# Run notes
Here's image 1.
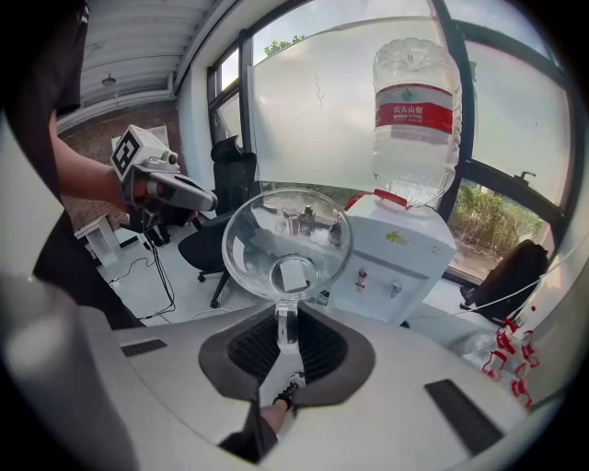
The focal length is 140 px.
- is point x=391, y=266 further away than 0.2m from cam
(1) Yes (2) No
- (1) Yes
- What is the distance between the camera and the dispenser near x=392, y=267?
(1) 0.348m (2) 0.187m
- (1) 0.348m
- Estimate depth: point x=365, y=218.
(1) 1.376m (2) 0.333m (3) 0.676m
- (2) 0.333m
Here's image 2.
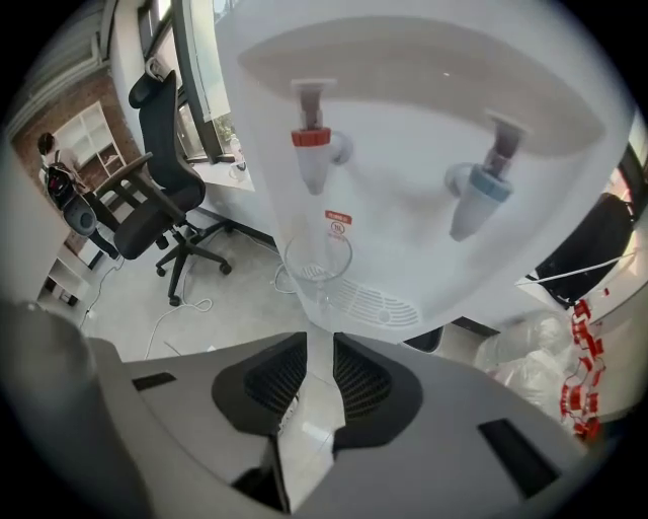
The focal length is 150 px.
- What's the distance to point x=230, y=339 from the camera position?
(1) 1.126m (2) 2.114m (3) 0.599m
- (3) 0.599m
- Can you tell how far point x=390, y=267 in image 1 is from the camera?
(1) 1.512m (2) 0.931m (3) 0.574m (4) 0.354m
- (4) 0.354m
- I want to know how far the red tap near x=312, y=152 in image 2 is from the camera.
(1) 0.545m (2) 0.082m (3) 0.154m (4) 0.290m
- (2) 0.082m
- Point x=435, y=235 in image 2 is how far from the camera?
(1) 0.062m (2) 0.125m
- (2) 0.125m
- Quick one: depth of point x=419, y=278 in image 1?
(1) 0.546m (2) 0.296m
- (2) 0.296m
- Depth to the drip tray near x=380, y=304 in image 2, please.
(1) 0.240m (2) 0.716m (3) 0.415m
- (1) 0.240m
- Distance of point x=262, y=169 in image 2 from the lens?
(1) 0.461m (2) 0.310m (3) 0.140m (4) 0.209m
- (3) 0.140m
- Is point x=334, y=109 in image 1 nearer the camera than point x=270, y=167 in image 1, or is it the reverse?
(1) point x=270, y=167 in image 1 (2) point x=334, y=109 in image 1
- (2) point x=334, y=109 in image 1
